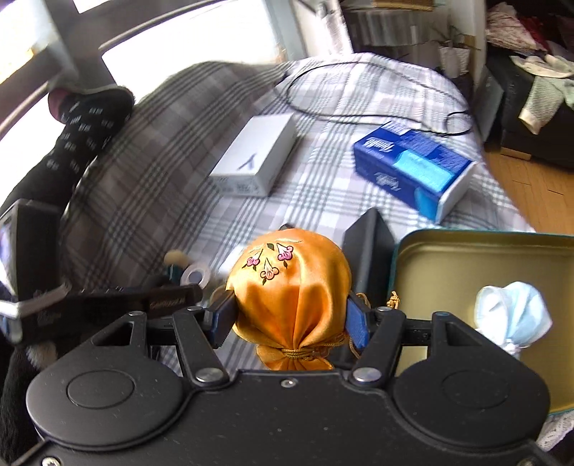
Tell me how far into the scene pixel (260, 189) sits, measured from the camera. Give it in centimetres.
Somewhere near 41.4 cm.
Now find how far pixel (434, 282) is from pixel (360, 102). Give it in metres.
Straight line: 0.434 m.
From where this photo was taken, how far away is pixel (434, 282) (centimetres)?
The depth is 26.6 cm.
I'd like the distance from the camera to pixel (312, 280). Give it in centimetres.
The camera is 11.6 cm from pixel (312, 280).
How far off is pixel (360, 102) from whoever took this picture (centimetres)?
Depth: 53.0 cm.
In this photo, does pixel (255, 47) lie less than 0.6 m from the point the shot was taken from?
No
